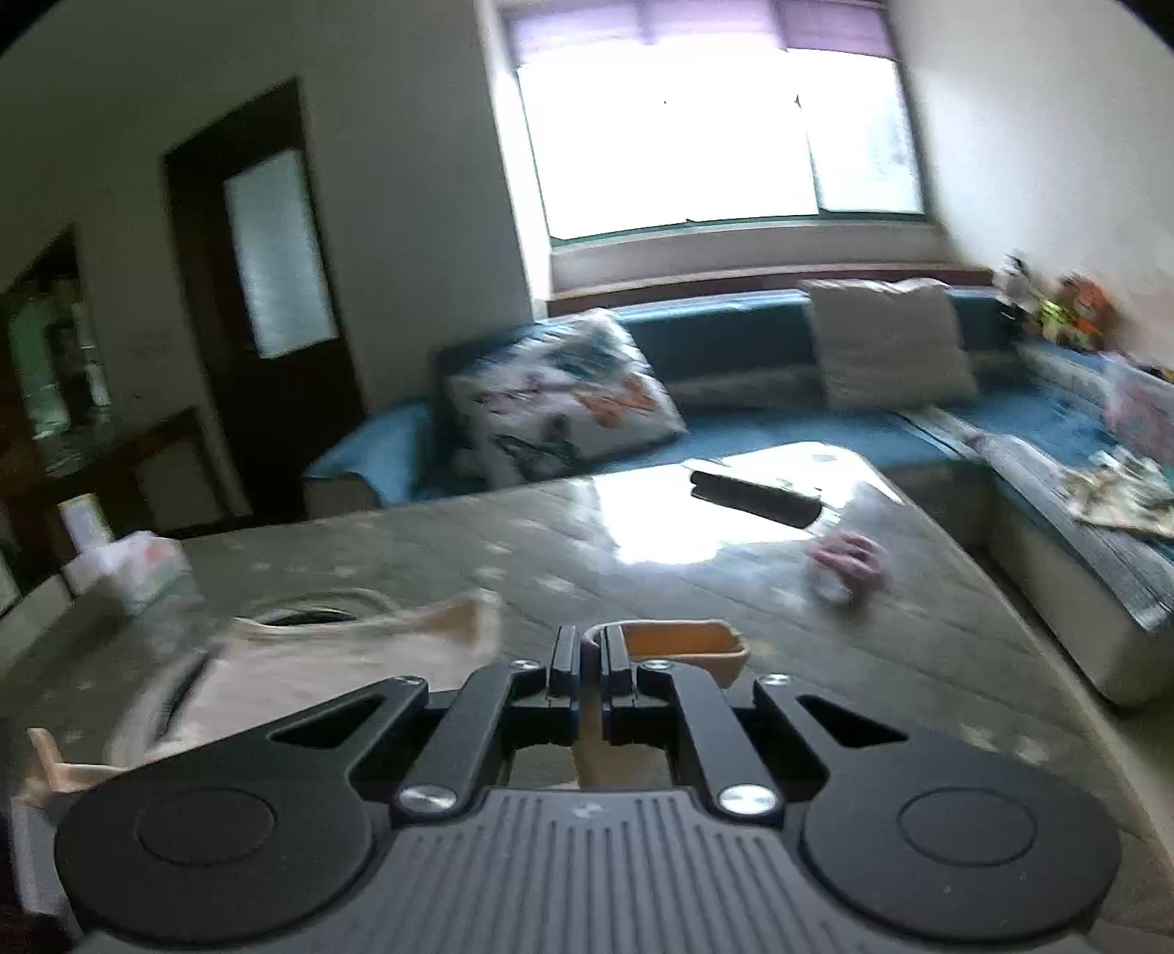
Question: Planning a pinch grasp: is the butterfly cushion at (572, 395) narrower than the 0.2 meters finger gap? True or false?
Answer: False.

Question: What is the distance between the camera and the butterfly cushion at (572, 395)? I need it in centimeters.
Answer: The butterfly cushion at (572, 395) sits about 160.5 centimeters away.

